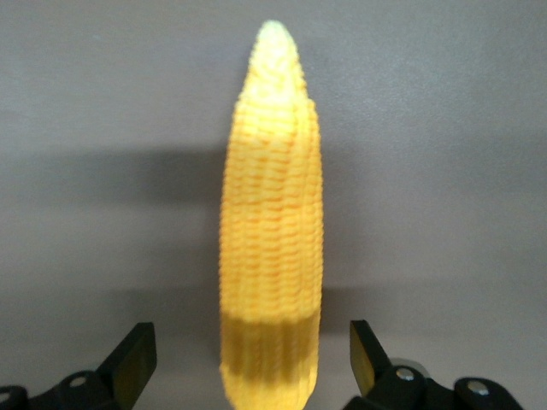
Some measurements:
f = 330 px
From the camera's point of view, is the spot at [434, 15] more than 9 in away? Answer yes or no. no
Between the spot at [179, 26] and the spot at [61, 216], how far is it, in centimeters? approximately 11.4 cm
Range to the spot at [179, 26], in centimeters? approximately 15.0 cm
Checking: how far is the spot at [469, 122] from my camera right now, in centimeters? approximately 15.7 cm
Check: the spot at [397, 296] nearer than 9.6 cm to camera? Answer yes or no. no
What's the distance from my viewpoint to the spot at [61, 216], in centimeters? approximately 17.3 cm
